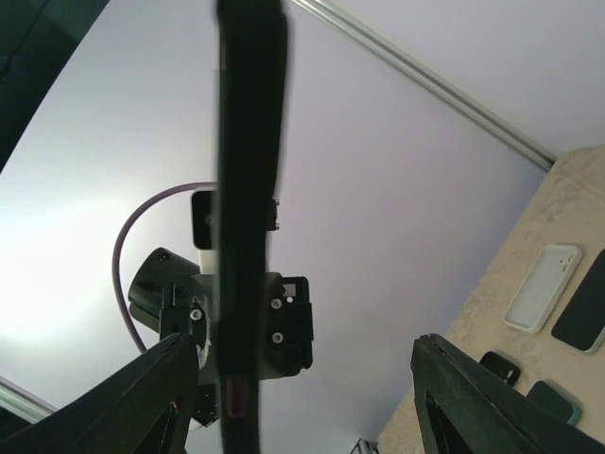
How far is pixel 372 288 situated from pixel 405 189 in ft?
0.731

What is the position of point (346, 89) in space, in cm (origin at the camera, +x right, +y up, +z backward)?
(9.1, 28.1, -76.6)

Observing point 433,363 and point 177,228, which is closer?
point 433,363

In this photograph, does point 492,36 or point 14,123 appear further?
point 14,123

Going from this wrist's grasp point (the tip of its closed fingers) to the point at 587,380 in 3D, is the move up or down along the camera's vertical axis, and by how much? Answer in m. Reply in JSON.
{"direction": "down", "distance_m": 0.153}

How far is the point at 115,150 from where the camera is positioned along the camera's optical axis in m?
0.746

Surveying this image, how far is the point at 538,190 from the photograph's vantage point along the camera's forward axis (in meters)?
0.746

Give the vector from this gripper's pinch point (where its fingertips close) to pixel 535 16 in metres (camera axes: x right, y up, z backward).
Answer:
(0.311, 0.312, -0.395)

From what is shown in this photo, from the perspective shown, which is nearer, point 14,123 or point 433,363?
point 433,363

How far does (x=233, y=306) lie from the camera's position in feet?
0.273

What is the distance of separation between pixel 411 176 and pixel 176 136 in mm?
495

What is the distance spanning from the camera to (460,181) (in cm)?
79.0

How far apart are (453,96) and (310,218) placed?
38.9 centimetres

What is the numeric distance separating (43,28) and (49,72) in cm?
25.7

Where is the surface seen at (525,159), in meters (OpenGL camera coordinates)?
(0.479, 0.141, -0.791)

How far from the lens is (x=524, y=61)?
1.893 ft

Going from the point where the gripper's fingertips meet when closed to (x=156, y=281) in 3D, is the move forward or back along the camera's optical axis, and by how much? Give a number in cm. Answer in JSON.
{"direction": "forward", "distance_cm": 21.8}

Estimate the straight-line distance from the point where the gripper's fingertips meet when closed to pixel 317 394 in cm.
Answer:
78.9

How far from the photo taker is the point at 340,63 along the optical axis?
2.497 feet

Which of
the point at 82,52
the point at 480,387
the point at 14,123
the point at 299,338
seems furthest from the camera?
the point at 14,123

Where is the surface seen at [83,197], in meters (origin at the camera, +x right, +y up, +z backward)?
(-0.447, 0.057, -0.749)

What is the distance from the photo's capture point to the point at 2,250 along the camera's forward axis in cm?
74.8

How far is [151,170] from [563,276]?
0.752 meters

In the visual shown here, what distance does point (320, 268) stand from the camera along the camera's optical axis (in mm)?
789

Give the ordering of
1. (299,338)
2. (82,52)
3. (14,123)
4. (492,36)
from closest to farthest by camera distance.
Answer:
(299,338) < (492,36) < (82,52) < (14,123)

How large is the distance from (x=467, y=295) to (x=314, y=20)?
66.4 centimetres

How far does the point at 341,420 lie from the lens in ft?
2.666
